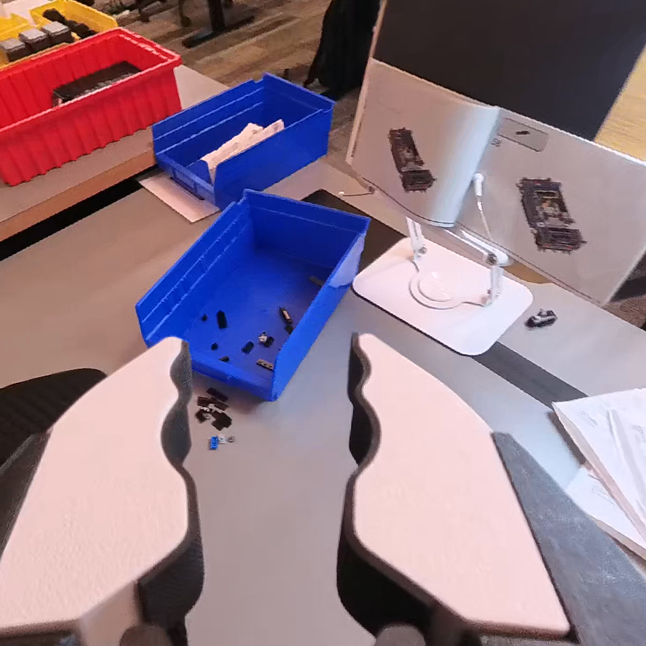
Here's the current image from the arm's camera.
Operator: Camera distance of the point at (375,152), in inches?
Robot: 25.8in
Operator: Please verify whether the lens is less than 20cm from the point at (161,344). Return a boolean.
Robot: true
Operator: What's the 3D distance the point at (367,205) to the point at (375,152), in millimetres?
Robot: 277mm
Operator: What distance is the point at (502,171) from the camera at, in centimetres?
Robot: 56.0cm
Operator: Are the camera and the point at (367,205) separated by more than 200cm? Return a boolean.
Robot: false
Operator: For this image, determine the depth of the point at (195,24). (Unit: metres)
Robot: 3.674m
